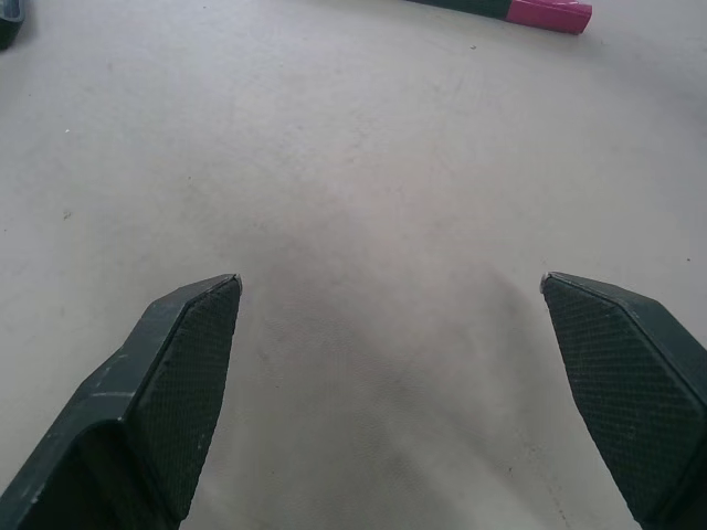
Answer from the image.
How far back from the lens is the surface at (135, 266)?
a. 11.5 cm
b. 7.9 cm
a
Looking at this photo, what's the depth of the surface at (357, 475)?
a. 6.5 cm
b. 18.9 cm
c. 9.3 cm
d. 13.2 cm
c
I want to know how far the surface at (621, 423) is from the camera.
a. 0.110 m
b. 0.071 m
b
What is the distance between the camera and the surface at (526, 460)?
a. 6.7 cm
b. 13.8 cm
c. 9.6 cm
c
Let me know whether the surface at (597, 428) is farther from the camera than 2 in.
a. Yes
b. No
a
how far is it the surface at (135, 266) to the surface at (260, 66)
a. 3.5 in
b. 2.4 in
a
